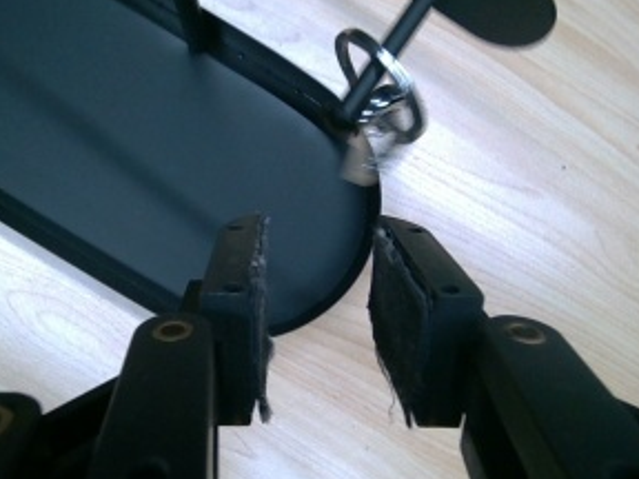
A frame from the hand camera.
Prompt: the depth at the point at [615, 165]? In centimetres, please.
Response: 32.2 cm.

Prompt: Quick one: depth of the point at [380, 32]? In centimetres, please.
Response: 29.7 cm or so.

Prompt: What depth would a depth sensor at the camera report for the point at [480, 125]? In centimetres, please.
Response: Somewhere near 30.9 cm.

Prompt: From where the camera sits, does the point at [58, 276] lie nearer than the point at [242, 362]? Yes or no?
Response: No.

Prompt: Give the depth of the point at [147, 96] relative to the camera. In centimetres, please.
Response: It's about 27.6 cm away.

Prompt: Does the point at [389, 395] sit beyond the 60 cm mark from the camera? Yes or no?
Response: No.

Prompt: What's the 3D distance the point at [615, 165] to the point at [389, 395]? In centimetres, please.
Response: 20.6 cm

